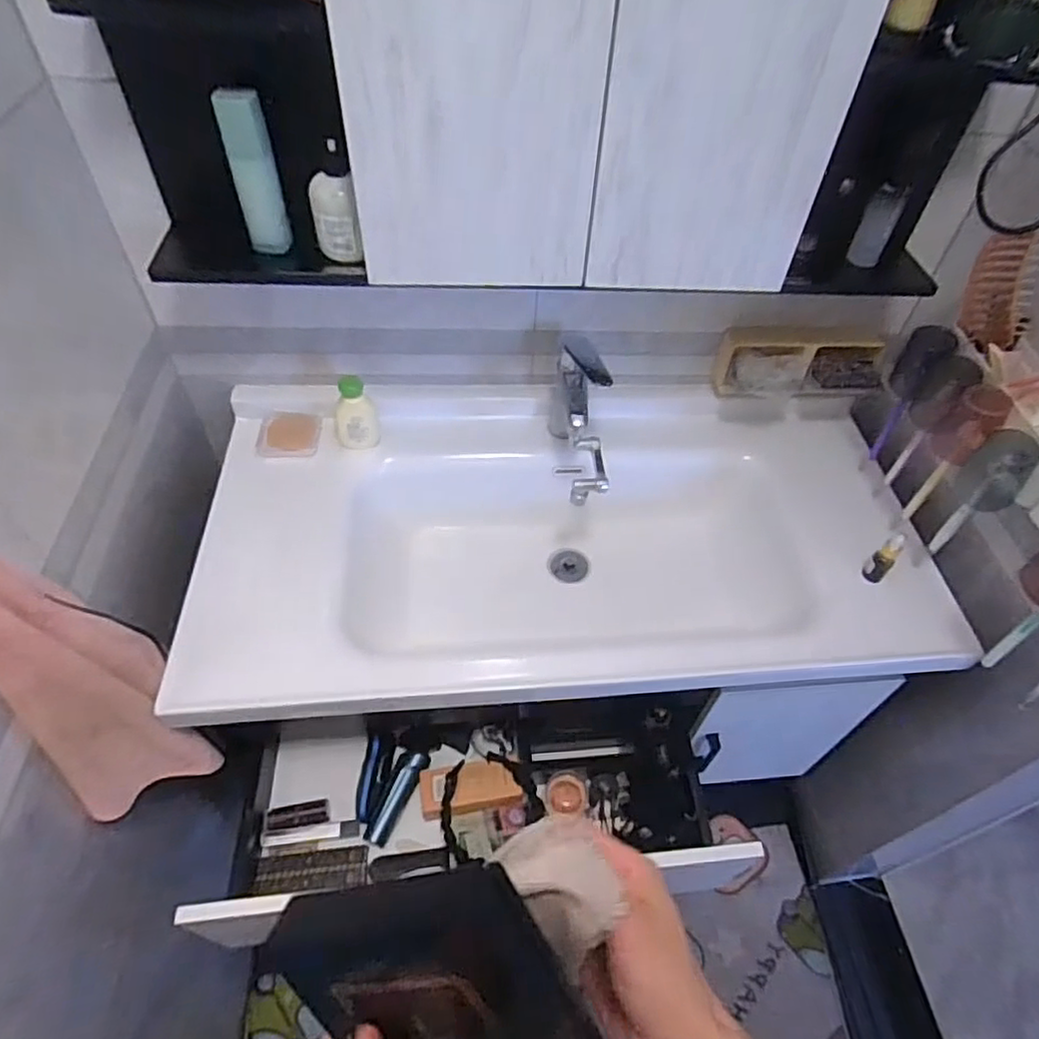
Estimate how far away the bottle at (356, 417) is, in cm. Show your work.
Endpoints: (353, 375), (357, 450)
Actual span ≈ 10.9 cm
Apparent span = √((357 - 353)² + (450 - 375)²) = 75 px
Focal length ≈ 660 px
Depth = focal length × actual span / apparent span = 660 × 10.9 / 75 = 95.9 cm
